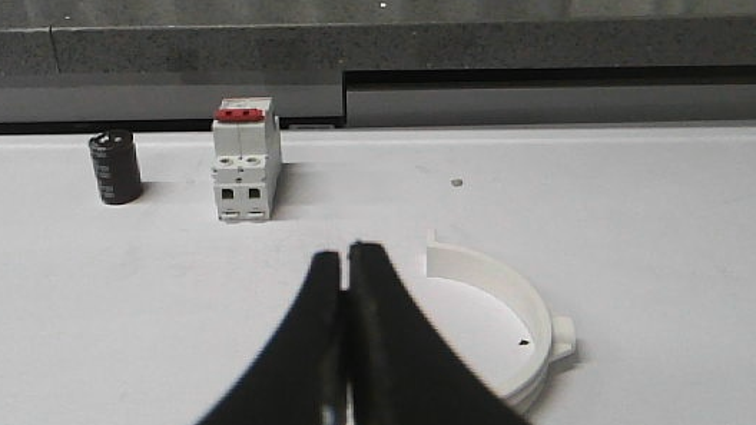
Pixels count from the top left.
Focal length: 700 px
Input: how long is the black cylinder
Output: Looks like 53mm.
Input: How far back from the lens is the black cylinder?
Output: About 488mm from the camera.
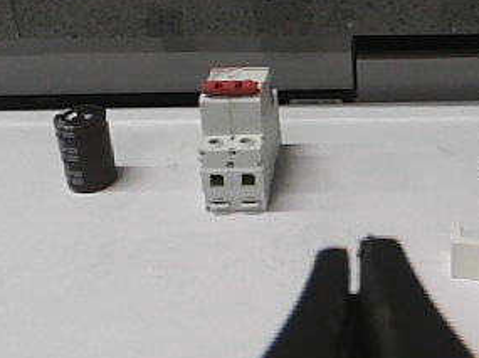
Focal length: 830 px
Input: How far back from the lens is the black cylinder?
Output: About 487mm from the camera.
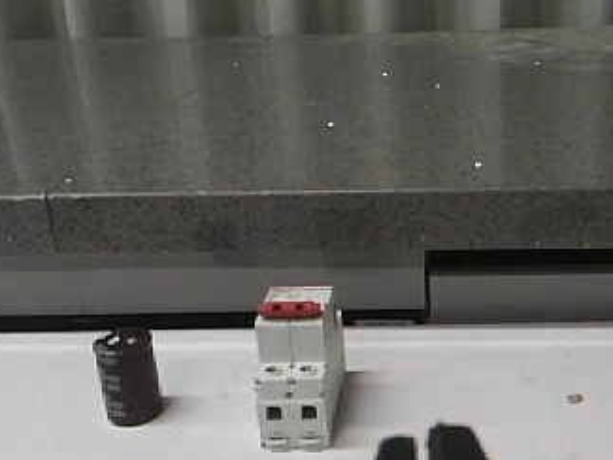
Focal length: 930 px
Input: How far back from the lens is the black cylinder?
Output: About 492mm from the camera.
